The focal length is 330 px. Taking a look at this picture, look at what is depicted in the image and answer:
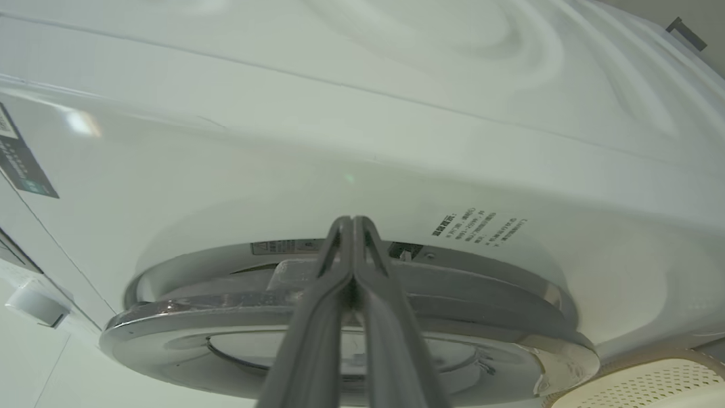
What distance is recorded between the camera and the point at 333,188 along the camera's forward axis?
16.0 cm

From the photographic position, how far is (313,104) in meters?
0.153

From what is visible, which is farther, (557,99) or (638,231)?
(557,99)

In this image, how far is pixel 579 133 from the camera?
212mm

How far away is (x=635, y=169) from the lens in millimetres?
206

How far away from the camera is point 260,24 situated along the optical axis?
0.580 feet

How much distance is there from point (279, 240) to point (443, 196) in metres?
0.092

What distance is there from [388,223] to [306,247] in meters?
0.049

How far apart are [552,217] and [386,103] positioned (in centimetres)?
10.4

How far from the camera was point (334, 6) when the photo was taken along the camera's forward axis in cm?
21.7

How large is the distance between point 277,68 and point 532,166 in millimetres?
134

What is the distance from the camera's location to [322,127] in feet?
0.480

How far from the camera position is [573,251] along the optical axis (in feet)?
0.649

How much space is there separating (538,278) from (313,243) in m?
0.147

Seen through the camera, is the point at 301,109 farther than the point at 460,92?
No

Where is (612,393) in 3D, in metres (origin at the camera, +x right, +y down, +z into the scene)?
(0.287, 0.217, 0.375)

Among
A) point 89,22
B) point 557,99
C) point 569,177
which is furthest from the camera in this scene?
point 557,99

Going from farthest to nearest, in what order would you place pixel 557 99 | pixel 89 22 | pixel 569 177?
pixel 557 99
pixel 569 177
pixel 89 22

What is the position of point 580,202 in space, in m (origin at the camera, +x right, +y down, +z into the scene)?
(0.109, -0.001, 0.171)

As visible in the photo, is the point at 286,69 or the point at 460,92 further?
the point at 460,92

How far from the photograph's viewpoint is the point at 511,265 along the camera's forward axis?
20.9 cm

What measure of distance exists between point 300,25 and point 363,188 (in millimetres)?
102

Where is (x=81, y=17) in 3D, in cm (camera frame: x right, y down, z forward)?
(-12.7, -8.5, 14.2)
